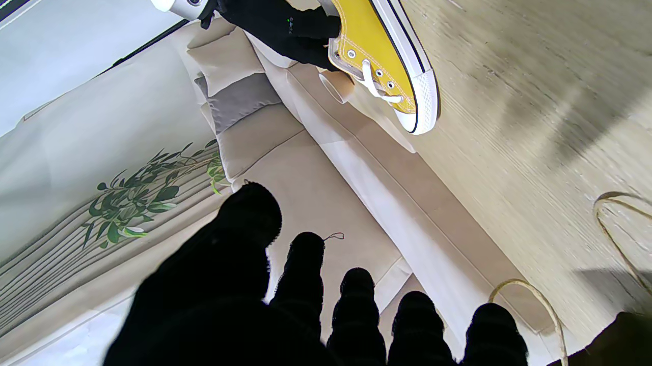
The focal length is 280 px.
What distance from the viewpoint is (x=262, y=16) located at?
299 mm

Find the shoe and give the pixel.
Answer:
(387, 61)
